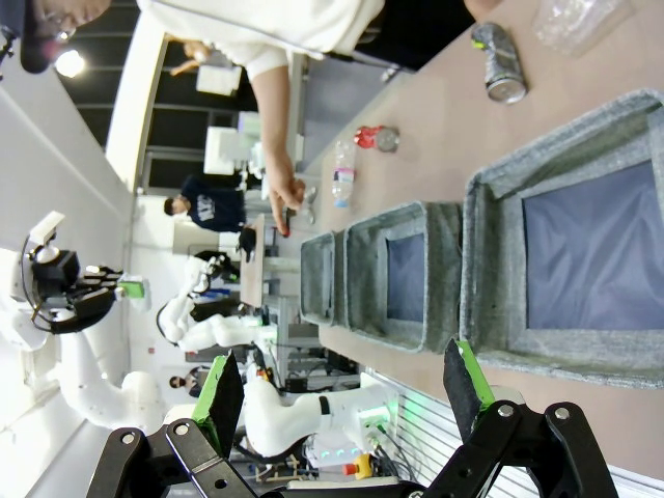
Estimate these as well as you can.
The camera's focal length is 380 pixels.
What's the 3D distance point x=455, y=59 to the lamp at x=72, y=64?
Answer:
roughly 5.46 meters
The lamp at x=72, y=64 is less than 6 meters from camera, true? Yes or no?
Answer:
Yes
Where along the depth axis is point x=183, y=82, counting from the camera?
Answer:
Looks like 4.97 meters.
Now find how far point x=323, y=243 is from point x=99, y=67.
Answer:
Just about 5.51 meters.
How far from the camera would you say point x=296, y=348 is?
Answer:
2.37 meters from the camera.
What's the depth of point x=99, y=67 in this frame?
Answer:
Its depth is about 4.36 meters.
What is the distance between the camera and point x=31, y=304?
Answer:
0.43 meters or so.
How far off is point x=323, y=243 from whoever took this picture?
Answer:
About 1.06 meters.
